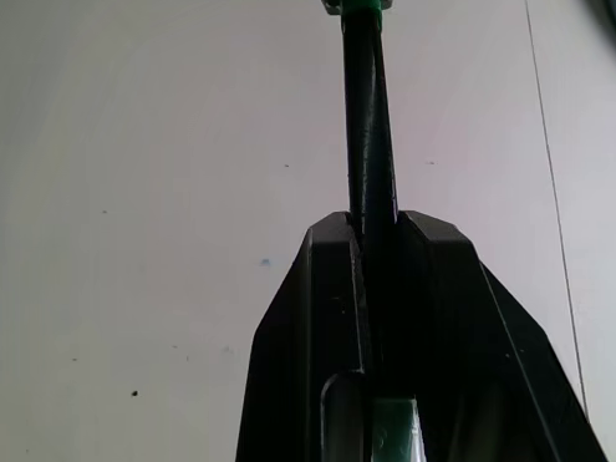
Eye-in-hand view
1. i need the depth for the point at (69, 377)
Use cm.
16.0 cm
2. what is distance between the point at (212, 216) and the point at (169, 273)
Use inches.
1.2 in
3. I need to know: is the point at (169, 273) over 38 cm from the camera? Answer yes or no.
No
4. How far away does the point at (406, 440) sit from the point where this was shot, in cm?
7.9 cm
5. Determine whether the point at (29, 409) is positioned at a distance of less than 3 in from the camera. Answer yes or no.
No
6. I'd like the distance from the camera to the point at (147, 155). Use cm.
20.1 cm
